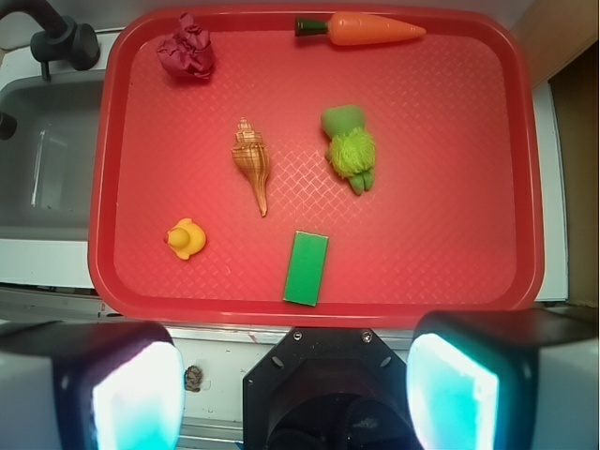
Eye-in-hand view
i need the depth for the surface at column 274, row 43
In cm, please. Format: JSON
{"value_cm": 30.8}
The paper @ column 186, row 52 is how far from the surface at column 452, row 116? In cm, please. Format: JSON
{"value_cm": 26.1}
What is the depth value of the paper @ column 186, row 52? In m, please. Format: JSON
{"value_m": 0.278}
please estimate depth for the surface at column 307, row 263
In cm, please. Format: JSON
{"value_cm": 27.4}
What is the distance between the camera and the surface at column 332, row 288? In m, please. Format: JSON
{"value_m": 0.283}
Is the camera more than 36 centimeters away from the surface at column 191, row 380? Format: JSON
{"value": false}
